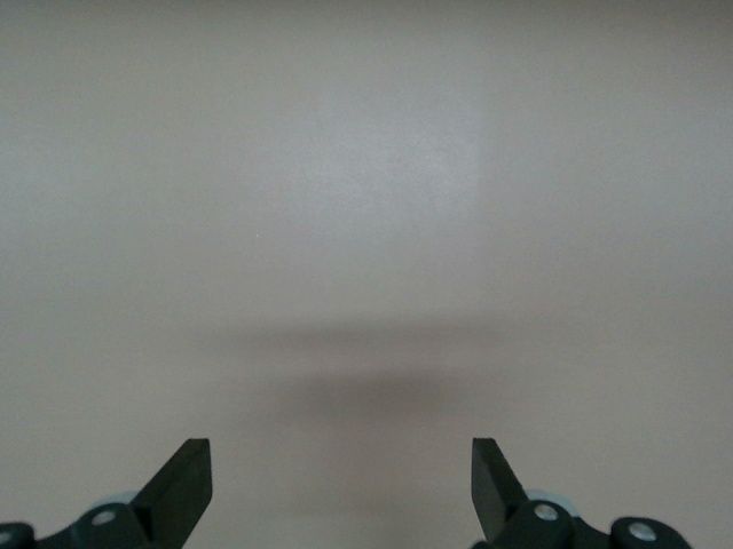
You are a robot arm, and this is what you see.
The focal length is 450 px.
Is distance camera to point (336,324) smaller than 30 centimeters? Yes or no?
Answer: no
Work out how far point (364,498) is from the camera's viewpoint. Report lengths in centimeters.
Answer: Its depth is about 56.5 centimeters.
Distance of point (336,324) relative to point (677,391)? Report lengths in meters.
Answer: Looks like 0.432 meters.
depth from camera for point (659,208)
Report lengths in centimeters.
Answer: Estimated at 52.5 centimeters.
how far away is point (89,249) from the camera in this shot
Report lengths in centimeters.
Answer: It's 53.8 centimeters away.
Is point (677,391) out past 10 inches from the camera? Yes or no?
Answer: yes
